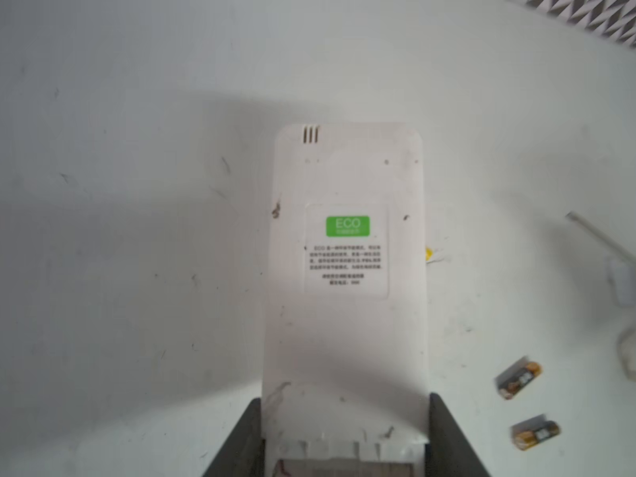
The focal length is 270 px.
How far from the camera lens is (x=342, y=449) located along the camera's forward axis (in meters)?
0.069

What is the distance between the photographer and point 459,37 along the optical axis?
30.4 cm

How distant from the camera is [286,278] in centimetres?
8.4

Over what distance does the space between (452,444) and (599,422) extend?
0.303m

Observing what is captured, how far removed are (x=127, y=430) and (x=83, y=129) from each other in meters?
0.147

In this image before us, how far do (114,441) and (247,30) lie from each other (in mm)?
251

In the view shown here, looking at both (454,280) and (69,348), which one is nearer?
(69,348)

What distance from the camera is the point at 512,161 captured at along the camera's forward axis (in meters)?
0.278

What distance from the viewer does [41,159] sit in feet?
0.484

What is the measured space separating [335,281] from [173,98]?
0.541 ft

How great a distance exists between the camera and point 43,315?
12.9 centimetres

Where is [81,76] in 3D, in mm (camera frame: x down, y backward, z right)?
(-83, -165, -131)

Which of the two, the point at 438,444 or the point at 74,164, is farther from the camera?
the point at 74,164

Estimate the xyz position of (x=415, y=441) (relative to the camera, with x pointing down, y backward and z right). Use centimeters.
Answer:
(5.2, -6.8, 2.7)

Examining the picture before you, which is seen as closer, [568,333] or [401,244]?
[401,244]

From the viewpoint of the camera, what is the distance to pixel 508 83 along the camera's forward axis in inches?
12.33

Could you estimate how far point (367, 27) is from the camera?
258 millimetres

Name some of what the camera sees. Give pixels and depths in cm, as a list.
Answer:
- white remote control (348, 289): 8.0 cm
